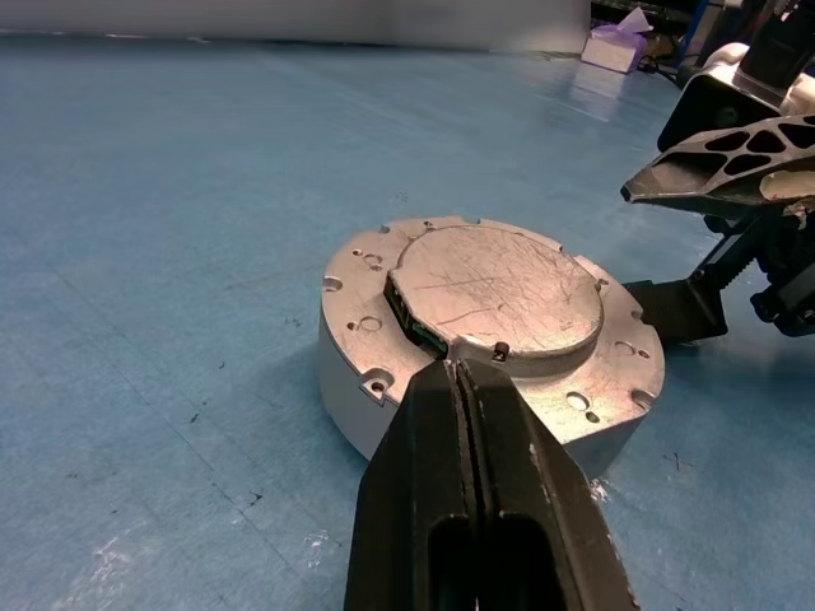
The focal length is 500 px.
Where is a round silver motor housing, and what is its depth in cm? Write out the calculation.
Position in the image: (488, 292)
Opposite edges: (320, 329), (662, 359)
Size in the image = sqrt((662 - 320)**2 + (359 - 329)**2) = 343 px
True size ~ 9.0 cm
Distance from the camera = focal length * true size / size in the image = 500 * 9.0 / 343 = 13.1 cm
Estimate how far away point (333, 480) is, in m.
0.12
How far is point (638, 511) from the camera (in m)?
0.13
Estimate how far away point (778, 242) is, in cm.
16.7
